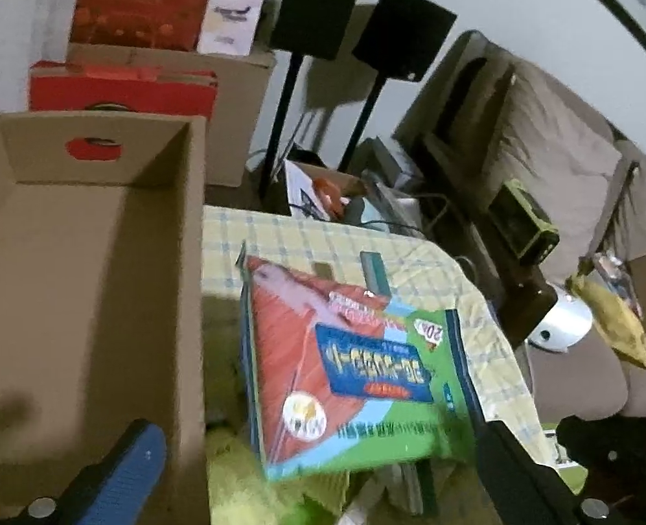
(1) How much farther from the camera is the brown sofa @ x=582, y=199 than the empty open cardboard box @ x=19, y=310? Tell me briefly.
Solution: 0.757 m.
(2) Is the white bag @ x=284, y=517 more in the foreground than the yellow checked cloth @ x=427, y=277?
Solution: yep
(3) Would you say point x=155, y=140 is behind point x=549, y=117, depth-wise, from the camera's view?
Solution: nope
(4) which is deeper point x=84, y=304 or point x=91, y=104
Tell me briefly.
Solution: The more distant is point x=91, y=104.
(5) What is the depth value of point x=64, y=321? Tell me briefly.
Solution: I'd say 0.253 m.
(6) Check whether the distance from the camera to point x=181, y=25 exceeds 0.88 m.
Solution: nope
